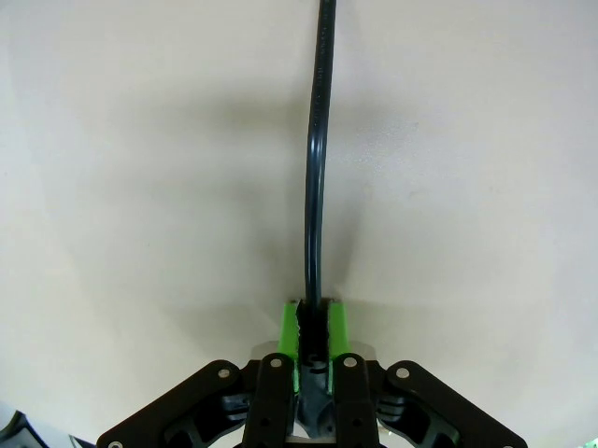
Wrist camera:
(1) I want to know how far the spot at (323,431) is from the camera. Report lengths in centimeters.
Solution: ~13.3 centimeters
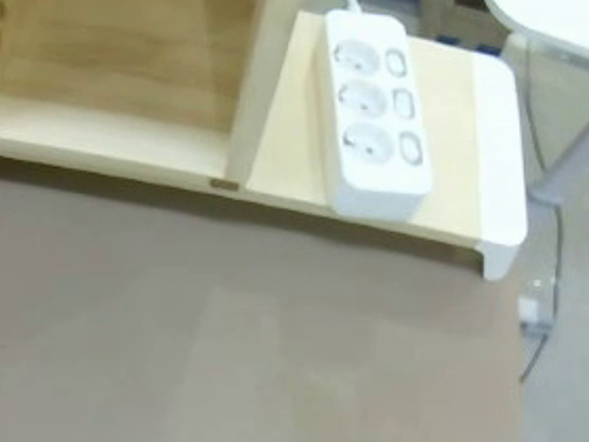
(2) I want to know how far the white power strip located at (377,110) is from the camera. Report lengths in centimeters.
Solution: ~57.4 centimeters
